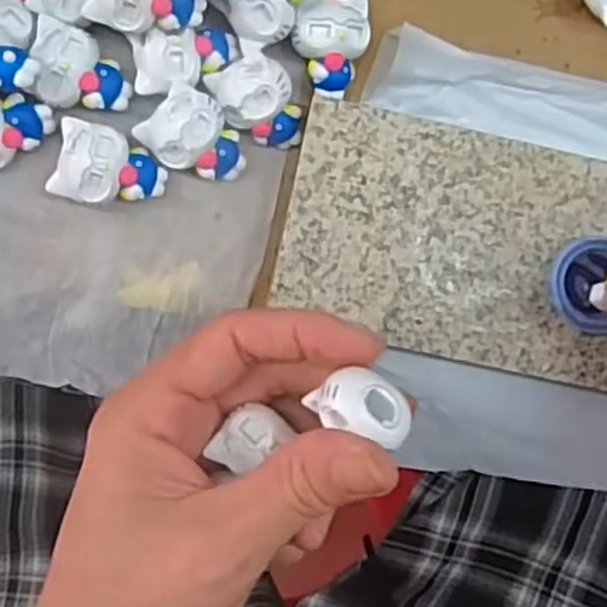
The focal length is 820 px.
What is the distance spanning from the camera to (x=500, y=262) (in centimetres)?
26.3

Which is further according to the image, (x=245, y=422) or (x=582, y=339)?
(x=582, y=339)

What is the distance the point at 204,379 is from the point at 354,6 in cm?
13.2

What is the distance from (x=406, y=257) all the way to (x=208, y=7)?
0.103 m

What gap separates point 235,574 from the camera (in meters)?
0.209

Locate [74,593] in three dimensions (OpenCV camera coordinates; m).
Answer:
(-0.058, 0.073, 0.215)

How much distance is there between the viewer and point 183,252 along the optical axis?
0.891 ft

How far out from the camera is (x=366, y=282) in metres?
0.260

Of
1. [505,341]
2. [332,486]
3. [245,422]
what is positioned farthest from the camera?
[505,341]

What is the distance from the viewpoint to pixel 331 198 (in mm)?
259

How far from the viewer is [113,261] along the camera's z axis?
0.886ft

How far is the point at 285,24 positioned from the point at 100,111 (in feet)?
0.220

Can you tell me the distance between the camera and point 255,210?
27.4cm

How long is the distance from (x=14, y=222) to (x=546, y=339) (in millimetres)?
177

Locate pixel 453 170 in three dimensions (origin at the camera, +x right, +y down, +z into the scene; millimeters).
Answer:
(49, -43, 262)

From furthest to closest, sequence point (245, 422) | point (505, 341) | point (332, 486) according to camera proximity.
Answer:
point (505, 341)
point (245, 422)
point (332, 486)

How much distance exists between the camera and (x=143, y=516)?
0.214 m

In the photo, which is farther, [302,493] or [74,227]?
[74,227]

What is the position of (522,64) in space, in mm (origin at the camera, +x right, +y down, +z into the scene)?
(75, -82, 272)

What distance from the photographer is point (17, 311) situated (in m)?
0.269

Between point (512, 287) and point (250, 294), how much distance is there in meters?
0.086

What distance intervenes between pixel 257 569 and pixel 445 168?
134 millimetres

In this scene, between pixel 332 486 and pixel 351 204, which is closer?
pixel 332 486
